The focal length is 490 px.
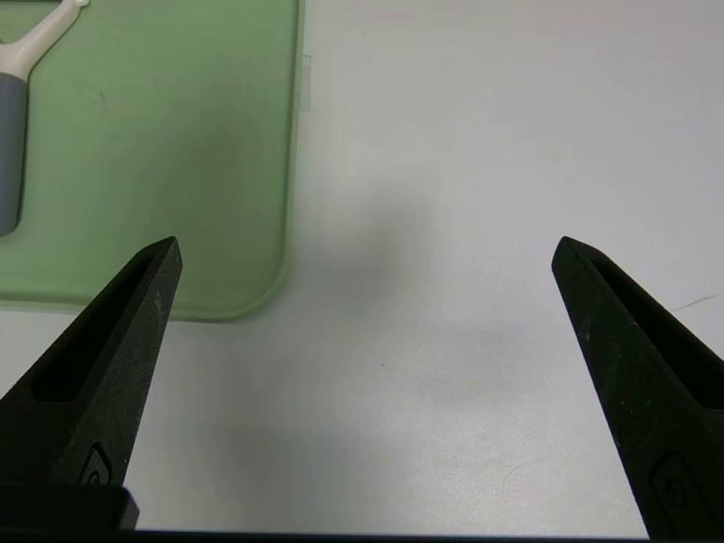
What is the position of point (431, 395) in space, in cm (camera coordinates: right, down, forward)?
(3.4, 6.1, 24.3)

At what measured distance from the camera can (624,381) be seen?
0.09 metres

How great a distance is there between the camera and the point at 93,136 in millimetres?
250

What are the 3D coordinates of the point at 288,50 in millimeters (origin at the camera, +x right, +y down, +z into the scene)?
(-39, -117, 256)

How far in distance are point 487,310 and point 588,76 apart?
13.1cm

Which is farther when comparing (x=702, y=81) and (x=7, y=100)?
(x=702, y=81)

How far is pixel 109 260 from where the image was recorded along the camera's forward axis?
24.5 centimetres

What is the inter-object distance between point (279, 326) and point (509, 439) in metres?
0.12

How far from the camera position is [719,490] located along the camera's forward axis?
0.218 feet

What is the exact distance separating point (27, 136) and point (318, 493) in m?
0.24

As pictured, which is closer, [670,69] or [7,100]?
[7,100]

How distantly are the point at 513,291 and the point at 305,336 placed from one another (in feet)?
0.35

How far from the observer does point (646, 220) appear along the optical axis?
0.828 ft

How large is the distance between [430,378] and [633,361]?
162 mm

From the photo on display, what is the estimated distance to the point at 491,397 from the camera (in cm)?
24.4

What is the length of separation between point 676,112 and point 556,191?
72 millimetres

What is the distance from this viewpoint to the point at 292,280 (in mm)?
248

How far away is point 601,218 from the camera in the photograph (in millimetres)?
252

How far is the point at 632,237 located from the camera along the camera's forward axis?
0.825ft

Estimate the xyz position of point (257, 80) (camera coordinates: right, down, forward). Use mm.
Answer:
(-55, -101, 255)
